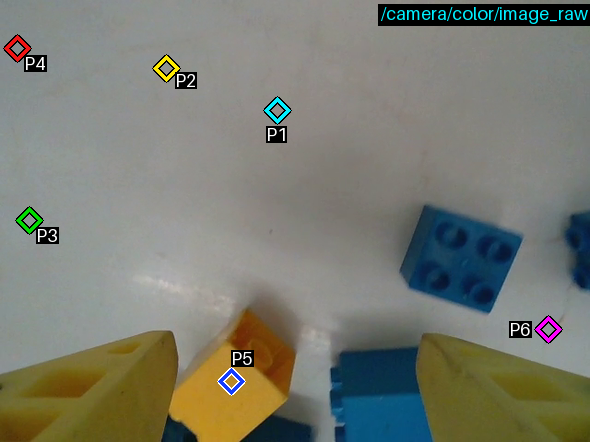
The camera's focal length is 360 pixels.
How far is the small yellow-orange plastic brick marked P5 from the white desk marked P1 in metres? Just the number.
0.107
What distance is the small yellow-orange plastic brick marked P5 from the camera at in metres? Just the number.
0.134
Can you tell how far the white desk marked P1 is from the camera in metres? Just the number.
0.148
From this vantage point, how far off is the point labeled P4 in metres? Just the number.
0.155
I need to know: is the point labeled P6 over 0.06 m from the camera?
Yes.
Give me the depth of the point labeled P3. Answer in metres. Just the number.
0.167
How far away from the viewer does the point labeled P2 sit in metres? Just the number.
0.150
